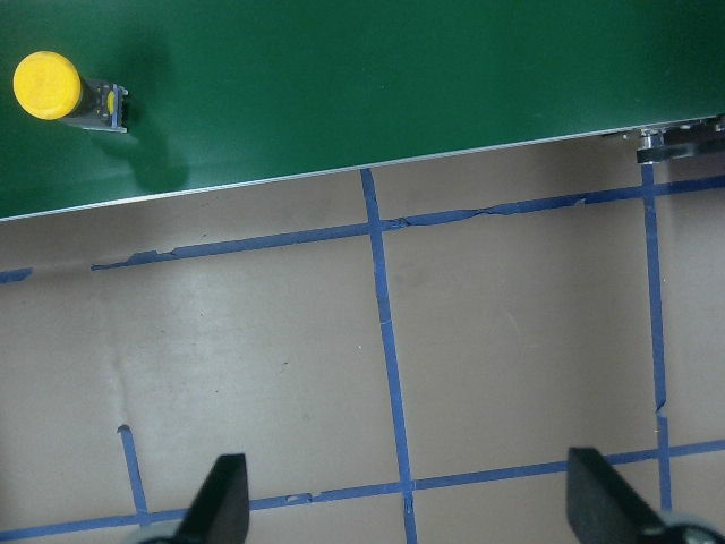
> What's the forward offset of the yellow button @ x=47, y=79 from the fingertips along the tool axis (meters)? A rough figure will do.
0.16 m more.
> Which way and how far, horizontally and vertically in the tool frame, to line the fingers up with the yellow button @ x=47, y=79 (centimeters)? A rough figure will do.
Shift 20 cm to the left and 15 cm up.
